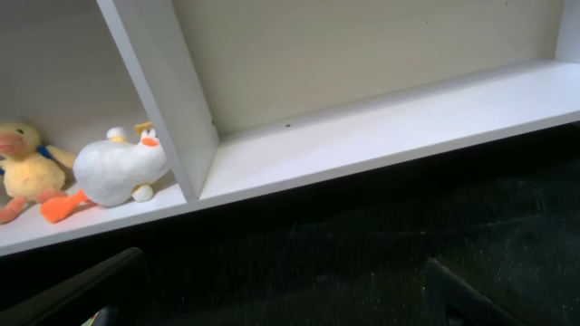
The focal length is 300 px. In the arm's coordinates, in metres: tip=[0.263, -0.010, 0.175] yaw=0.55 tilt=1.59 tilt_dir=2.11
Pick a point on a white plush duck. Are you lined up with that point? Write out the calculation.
White plush duck: at (113, 167)
Where the gripper would land if lowered vertically: below the image
Offset right in the image: about -0.207 m
Offset up in the image: about 0.206 m
Image right, in the arm's axes = (cos(yaw), sin(yaw)) = (cos(0.55), sin(0.55)) = (0.853, 0.523)
Image up, in the arm's axes = (-sin(yaw), cos(yaw)) = (-0.523, 0.853)
Move = offset right * image right + offset up * image up = -0.207 * (0.853, 0.523) + 0.206 * (-0.523, 0.853) = (-0.284, 0.067) m
Target = tip + move = (0.263, -0.010) + (-0.284, 0.067) = (-0.021, 0.057) m
Distance to move = sqrt((-0.284)^2 + 0.067^2) = 0.292 m
Lined up (within 0.02 m)? 0.292 >= 0.02, so no
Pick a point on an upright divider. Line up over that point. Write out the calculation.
Upright divider: at (159, 91)
Where the gripper would land if lowered vertically: below the image
Offset right in the image: about -0.121 m
Offset up in the image: about 0.207 m
Image right, in the arm's axes = (cos(yaw), sin(yaw)) = (cos(0.55), sin(0.55)) = (0.853, 0.523)
Image up, in the arm's axes = (-sin(yaw), cos(yaw)) = (-0.523, 0.853)
Move = offset right * image right + offset up * image up = -0.121 * (0.853, 0.523) + 0.207 * (-0.523, 0.853) = (-0.211, 0.113) m
Target = tip + move = (0.263, -0.010) + (-0.211, 0.113) = (0.052, 0.103) m
Distance to move = sqrt((-0.211)^2 + 0.113^2) = 0.239 m
Lined up already (within 0.02 m)? 0.239 >= 0.02, so no
